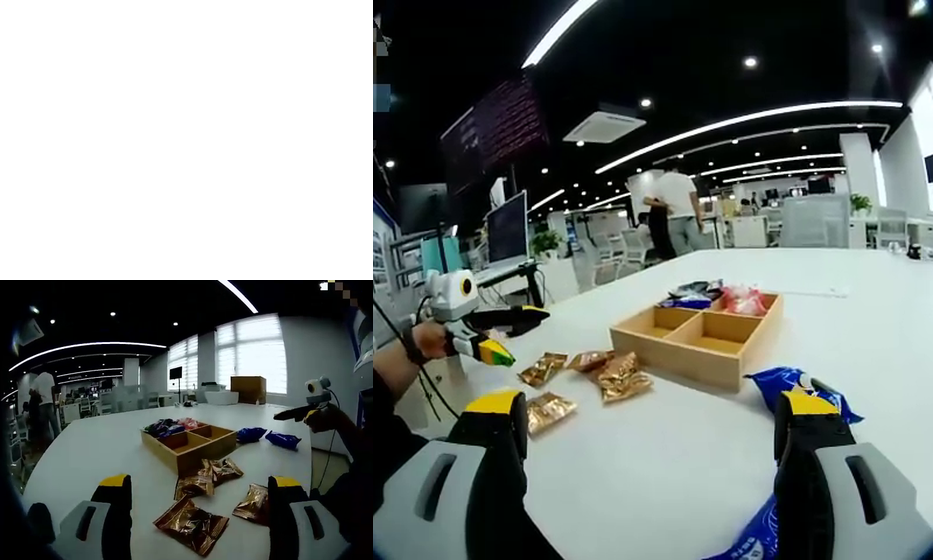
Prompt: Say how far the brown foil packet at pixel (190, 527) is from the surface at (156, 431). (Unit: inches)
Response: 10.0 inches

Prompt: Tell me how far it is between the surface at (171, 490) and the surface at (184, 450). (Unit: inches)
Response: 5.8 inches

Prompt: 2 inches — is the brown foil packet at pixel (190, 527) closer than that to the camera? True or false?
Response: false

